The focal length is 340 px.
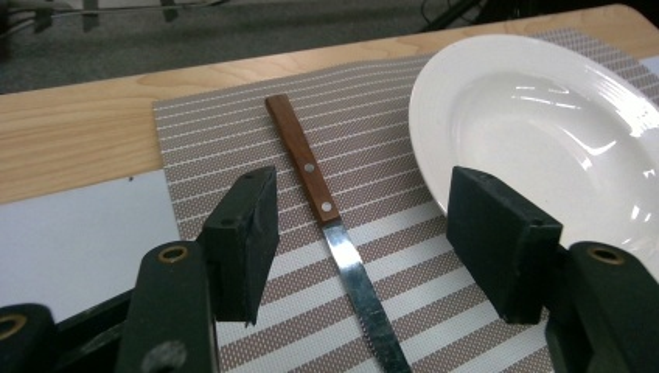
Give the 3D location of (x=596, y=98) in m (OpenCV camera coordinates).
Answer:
(0.208, -0.069, 0.261)

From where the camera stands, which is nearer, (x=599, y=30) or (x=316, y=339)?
(x=316, y=339)

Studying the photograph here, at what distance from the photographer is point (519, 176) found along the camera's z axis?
239mm

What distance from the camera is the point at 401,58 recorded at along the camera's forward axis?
0.312 m

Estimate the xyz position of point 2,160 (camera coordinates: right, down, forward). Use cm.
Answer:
(-20.3, -1.6, 20.8)

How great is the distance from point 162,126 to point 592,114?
0.320m

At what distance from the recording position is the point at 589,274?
0.207ft

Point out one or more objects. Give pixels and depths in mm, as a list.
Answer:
- striped placemat (233, 123): 232 mm
- white plate (544, 117): 265 mm
- knife (327, 223): 199 mm

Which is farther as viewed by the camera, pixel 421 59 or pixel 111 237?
pixel 421 59

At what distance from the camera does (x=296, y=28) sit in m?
1.228

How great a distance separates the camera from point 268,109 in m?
0.230

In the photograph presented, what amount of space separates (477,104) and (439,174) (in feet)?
0.300

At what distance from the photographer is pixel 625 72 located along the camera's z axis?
1.081 ft

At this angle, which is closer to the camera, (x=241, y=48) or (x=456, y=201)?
(x=456, y=201)

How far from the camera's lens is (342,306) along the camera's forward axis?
18.3 centimetres

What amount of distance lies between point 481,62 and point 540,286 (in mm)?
218

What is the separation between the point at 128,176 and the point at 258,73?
0.421 ft

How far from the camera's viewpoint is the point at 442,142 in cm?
21.2
